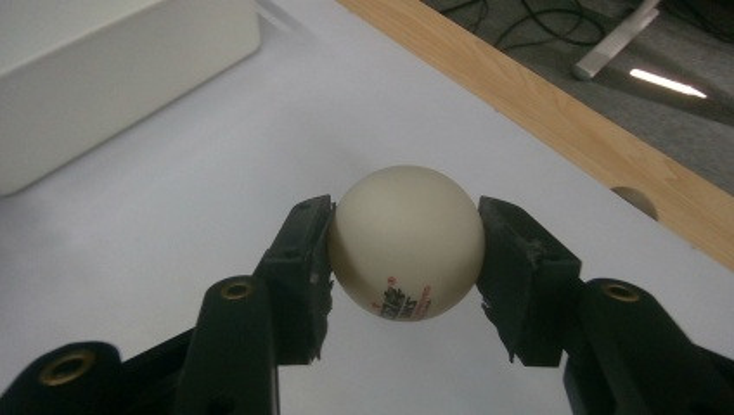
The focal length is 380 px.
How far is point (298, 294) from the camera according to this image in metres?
0.075

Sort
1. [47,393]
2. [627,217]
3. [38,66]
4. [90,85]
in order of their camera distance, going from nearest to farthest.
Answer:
1. [47,393]
2. [38,66]
3. [90,85]
4. [627,217]

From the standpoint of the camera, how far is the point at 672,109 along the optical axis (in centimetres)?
122.2

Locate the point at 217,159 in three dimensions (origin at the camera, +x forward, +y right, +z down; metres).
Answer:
(0.323, -0.128, -0.042)

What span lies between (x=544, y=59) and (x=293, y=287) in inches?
58.29

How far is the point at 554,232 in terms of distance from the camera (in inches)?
12.18

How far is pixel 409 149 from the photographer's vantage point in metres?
0.339

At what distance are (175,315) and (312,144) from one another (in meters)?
0.174

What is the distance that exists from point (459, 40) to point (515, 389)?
36.6 cm

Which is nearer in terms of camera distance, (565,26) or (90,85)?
(90,85)

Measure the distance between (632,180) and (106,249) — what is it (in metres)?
0.465

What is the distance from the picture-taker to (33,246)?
0.921 feet

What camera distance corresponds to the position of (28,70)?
0.791 feet

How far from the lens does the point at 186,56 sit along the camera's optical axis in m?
0.319

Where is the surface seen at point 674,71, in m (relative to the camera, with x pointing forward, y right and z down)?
(1.298, 1.075, -0.476)

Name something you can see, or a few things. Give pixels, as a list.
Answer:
- white ping-pong ball (404, 242)

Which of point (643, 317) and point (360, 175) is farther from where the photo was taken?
point (360, 175)

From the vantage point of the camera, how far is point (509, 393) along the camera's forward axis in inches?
9.98
